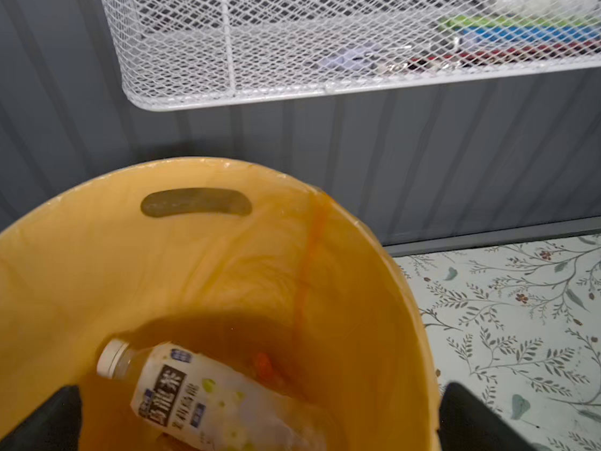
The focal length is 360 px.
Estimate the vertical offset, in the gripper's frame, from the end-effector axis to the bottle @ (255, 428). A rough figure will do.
Down by 18 centimeters.
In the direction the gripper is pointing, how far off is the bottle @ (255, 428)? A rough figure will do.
Approximately 11 centimeters.
